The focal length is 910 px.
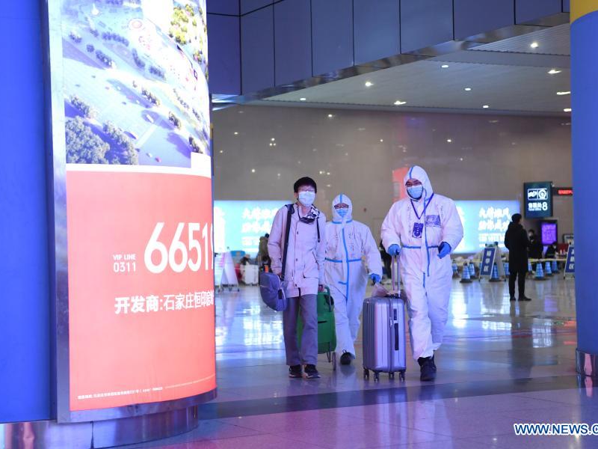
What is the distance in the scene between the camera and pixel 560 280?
2964cm

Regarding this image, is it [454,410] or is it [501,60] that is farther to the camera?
[501,60]

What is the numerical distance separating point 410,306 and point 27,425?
14.0 feet

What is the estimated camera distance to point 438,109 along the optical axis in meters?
34.9

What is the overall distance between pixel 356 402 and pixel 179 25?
3.28 metres

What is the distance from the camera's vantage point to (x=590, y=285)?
865 cm

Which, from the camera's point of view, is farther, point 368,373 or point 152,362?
point 368,373

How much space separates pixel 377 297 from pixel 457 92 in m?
22.4

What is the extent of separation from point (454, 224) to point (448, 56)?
15.1m

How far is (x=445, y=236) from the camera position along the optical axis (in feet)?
28.4

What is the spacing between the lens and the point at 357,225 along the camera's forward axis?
1038 centimetres

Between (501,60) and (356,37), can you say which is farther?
(501,60)

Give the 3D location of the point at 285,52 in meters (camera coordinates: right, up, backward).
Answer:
(-0.27, 3.33, -17.59)

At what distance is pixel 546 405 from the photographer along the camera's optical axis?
22.5ft

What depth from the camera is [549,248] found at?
34.4 meters

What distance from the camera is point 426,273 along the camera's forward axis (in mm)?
8646

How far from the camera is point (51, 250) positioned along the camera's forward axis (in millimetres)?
5381

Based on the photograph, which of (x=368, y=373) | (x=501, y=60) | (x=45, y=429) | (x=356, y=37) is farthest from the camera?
(x=501, y=60)

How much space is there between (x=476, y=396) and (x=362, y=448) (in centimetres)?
220

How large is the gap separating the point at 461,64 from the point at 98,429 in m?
20.7

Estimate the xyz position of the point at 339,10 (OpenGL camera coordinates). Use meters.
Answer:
(0.73, 3.83, -16.33)

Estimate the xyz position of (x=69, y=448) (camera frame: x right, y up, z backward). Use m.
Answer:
(-1.34, -1.31, -5.34)

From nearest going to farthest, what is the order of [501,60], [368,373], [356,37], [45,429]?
[45,429], [368,373], [356,37], [501,60]
